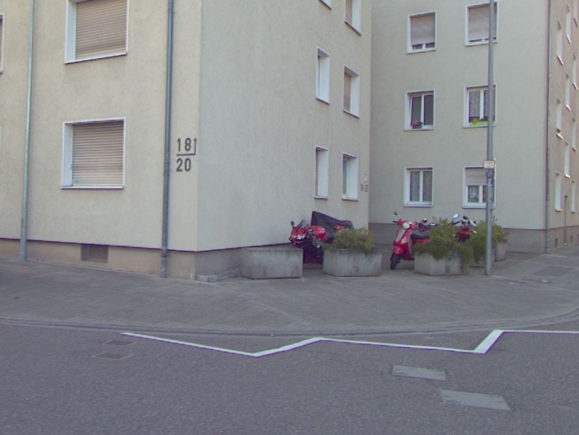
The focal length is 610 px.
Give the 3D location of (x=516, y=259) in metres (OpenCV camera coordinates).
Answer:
(6.16, 1.11, 18.76)

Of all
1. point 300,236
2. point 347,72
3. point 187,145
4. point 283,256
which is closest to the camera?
point 187,145

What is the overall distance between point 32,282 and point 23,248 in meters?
3.78

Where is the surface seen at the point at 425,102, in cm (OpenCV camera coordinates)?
(553, -468, 2725)

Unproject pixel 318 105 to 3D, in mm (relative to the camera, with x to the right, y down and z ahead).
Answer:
(808, -3181, 18584)

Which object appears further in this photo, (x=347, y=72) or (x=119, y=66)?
(x=347, y=72)

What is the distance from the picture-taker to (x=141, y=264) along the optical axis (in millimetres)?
12454

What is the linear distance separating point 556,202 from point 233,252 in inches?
828

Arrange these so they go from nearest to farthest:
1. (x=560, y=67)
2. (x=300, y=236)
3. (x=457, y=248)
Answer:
1. (x=300, y=236)
2. (x=457, y=248)
3. (x=560, y=67)

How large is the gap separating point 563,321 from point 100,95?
30.6ft

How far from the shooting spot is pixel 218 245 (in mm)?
13187

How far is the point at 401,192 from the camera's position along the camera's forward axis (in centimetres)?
2737

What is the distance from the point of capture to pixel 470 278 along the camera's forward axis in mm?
13790

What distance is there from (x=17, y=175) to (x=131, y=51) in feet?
13.8

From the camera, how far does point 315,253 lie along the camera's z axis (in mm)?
15093

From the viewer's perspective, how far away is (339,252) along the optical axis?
13.9 m

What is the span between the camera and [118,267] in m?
12.1

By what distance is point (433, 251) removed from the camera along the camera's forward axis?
1525 centimetres

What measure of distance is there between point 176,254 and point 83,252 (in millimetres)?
2636

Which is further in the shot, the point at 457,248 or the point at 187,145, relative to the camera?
the point at 457,248

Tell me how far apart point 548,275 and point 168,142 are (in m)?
9.05

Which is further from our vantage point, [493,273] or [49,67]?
[493,273]

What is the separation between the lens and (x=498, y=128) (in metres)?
25.6
